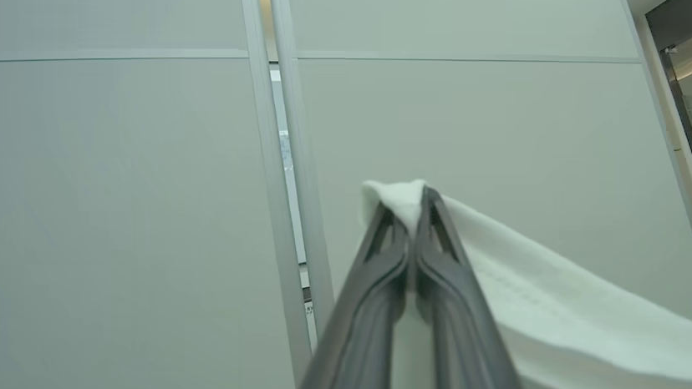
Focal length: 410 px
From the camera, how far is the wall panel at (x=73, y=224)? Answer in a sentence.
In this image, the depth of the wall panel at (x=73, y=224) is roughly 64.4 cm.
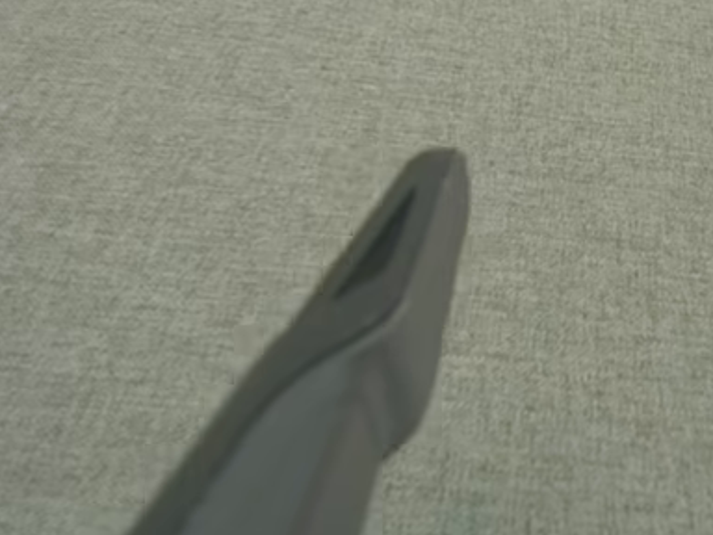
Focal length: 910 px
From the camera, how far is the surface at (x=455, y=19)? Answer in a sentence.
In this image, the depth of the surface at (x=455, y=19) is roughly 22.7 cm.
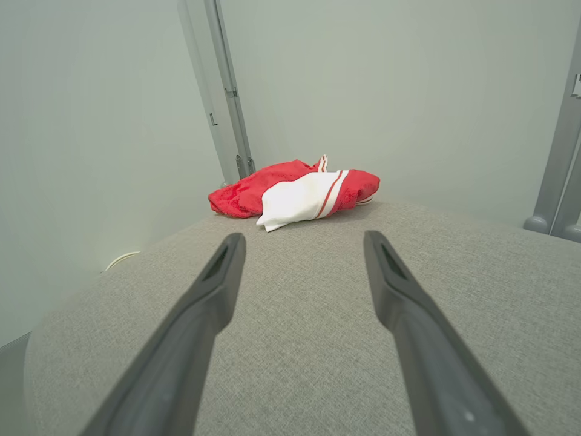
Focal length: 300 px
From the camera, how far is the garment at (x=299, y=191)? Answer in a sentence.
In this image, the depth of the garment at (x=299, y=191) is roughly 43.9 cm.
